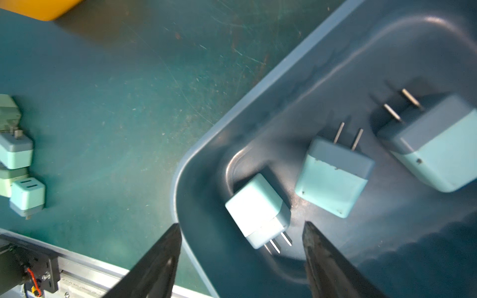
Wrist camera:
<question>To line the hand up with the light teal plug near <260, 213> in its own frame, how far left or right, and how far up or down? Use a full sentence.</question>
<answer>The in-plane displacement from the gripper axis to the light teal plug near <260, 213> amounts to 1.5 cm to the right and 2.9 cm down.</answer>
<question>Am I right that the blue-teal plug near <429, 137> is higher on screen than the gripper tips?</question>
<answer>Yes.</answer>
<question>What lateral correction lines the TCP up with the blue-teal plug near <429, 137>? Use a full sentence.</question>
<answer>I need to move sideways to line up with the blue-teal plug near <429, 137>, and the move is 11.4 cm to the right.</answer>
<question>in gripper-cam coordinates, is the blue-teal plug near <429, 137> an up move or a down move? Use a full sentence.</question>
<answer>In image space, the end effector points at the blue-teal plug near <429, 137> after moving up.</answer>
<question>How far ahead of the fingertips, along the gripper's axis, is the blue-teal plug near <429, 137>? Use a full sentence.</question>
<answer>In the pointing direction, the distance still to close between the jaws and the blue-teal plug near <429, 137> is 3.3 cm.</answer>
